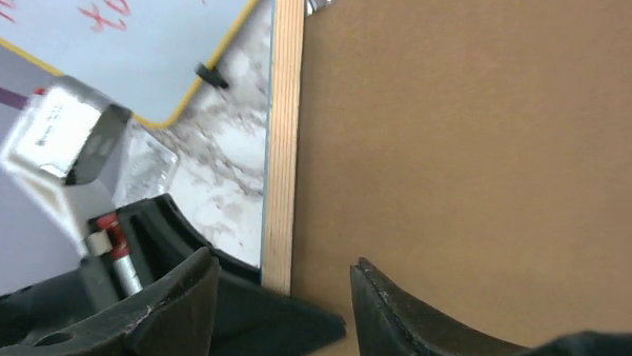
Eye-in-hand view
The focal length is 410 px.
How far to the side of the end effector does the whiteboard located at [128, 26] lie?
Left: 172 mm

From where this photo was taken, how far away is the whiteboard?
431 mm

